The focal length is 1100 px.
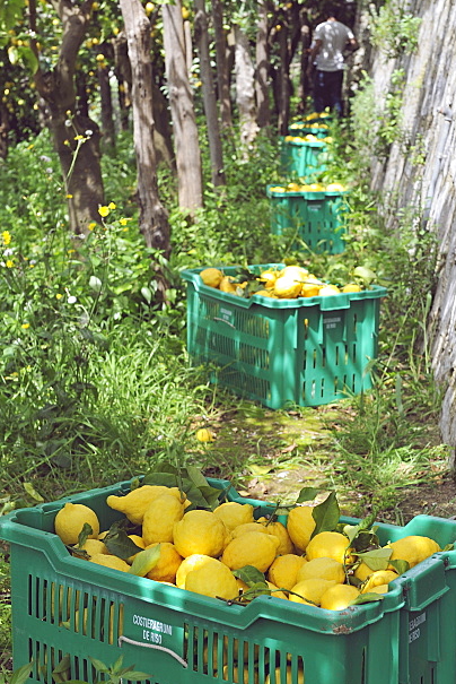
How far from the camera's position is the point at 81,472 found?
15.4ft

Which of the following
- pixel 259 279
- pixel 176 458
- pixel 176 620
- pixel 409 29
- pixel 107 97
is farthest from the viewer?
pixel 107 97

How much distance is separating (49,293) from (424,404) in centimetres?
200

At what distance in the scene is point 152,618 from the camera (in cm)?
263

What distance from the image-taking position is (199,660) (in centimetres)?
255

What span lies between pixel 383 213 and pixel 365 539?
715 centimetres

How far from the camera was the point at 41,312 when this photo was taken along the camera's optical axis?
17.7ft

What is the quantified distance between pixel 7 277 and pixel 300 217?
426 centimetres

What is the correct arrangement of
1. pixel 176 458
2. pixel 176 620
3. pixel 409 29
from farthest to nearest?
pixel 409 29, pixel 176 458, pixel 176 620

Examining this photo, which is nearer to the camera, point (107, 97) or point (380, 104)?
point (380, 104)

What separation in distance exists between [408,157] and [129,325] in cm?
358

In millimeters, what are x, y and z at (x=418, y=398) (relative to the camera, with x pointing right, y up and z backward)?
(975, -289, -5613)

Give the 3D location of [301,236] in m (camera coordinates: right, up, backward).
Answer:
(0.63, 0.89, -9.37)

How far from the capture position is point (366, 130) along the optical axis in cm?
1205

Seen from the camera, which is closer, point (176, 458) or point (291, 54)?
point (176, 458)

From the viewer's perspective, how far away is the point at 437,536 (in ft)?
9.42

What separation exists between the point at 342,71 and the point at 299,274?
10.4 m

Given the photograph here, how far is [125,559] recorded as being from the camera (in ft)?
9.64

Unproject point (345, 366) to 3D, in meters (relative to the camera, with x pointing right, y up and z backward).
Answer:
(0.63, -0.13, -5.87)

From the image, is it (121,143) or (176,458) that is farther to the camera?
(121,143)

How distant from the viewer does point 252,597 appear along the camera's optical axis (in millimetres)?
2554

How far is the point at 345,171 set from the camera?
11.2 metres

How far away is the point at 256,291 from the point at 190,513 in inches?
118
